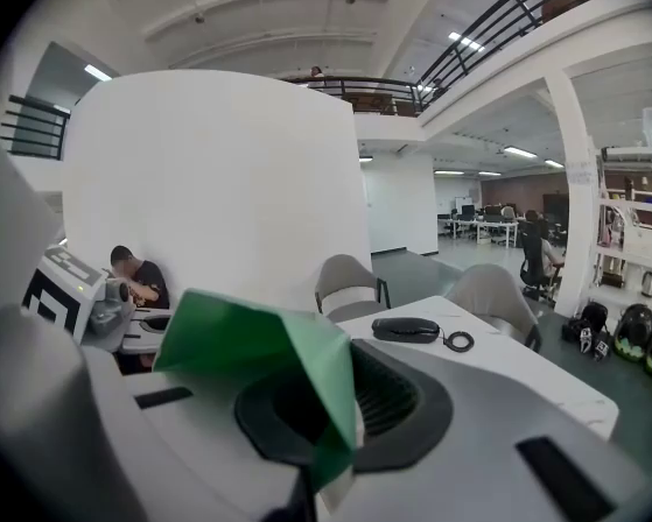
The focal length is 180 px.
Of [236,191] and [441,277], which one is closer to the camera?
[236,191]

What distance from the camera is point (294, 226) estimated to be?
129.2 cm

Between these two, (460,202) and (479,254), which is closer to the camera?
(479,254)

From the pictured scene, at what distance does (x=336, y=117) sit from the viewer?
3.777 ft

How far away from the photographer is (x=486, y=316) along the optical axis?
0.671 m

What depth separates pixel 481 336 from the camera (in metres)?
0.371

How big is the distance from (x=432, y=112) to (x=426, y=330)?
10.828 ft

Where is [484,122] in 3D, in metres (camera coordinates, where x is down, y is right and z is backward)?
(-2.341, 2.585, -1.750)

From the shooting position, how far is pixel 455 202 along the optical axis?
161.27 inches

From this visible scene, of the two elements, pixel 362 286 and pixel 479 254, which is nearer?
pixel 362 286

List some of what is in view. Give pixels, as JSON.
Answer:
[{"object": "cup", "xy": [261, 340]}]

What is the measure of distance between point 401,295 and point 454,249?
9.408ft

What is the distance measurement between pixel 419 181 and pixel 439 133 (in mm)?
1751

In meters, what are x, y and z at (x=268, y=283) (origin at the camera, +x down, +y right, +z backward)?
(0.179, -0.452, -1.370)

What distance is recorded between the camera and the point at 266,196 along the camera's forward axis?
3.974 feet

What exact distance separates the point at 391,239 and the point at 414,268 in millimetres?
1250

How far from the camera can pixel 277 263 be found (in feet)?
4.397

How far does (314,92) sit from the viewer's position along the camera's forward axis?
3.542 feet
